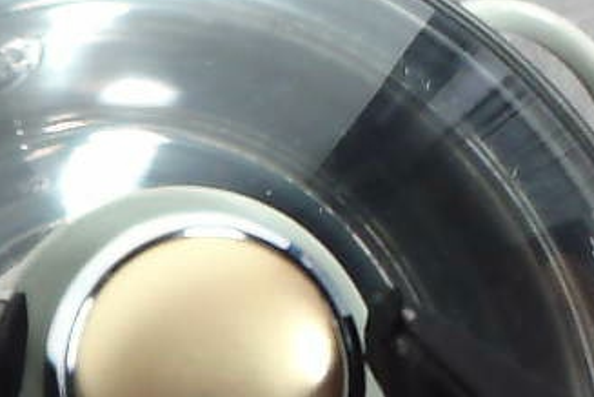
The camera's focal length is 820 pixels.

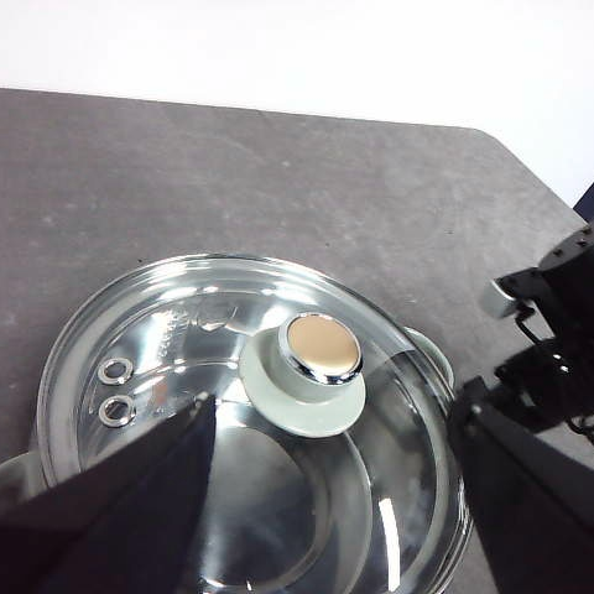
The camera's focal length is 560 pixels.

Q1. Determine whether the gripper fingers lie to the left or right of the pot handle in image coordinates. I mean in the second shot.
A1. Right.

